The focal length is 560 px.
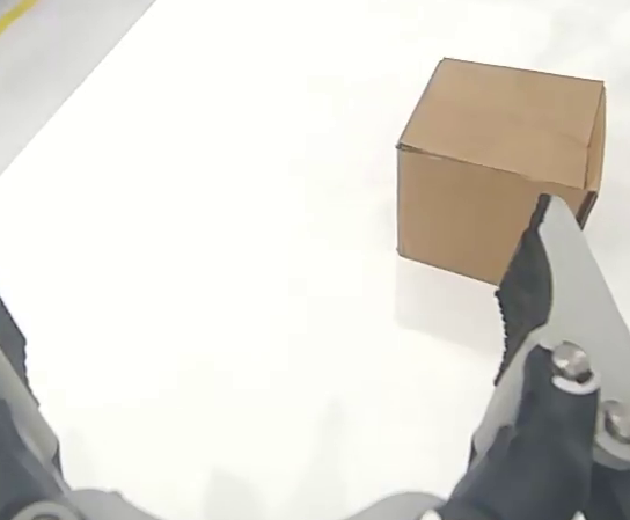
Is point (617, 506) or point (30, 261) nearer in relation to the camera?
point (617, 506)

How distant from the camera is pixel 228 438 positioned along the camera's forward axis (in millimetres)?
272

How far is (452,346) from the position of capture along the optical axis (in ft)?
0.957

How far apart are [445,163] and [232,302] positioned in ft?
0.458

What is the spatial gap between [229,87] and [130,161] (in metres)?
0.110

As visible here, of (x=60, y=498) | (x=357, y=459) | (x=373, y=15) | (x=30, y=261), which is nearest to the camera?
(x=60, y=498)

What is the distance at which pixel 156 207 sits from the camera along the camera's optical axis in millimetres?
371

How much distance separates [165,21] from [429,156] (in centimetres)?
39.3

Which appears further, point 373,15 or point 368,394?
point 373,15

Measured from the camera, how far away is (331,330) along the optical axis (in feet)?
0.994

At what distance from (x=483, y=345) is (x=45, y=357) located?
23.4 cm

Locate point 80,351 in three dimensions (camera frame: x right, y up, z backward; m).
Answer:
(-0.131, -0.052, -0.307)

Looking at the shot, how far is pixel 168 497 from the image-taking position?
25.7 cm

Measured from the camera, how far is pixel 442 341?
29.5cm

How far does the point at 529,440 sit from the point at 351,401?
8.14 inches

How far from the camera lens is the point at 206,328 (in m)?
0.310

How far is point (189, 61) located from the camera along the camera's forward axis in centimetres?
48.2

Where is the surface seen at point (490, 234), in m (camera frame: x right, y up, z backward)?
(0.087, 0.013, -0.287)

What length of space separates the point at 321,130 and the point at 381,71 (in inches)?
3.37

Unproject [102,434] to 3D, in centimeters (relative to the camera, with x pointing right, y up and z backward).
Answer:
(-10.5, -8.6, -27.7)

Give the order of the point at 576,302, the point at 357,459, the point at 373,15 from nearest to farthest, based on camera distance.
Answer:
the point at 576,302 < the point at 357,459 < the point at 373,15

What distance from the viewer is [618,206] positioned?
337 mm

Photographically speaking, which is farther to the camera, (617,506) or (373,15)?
(373,15)
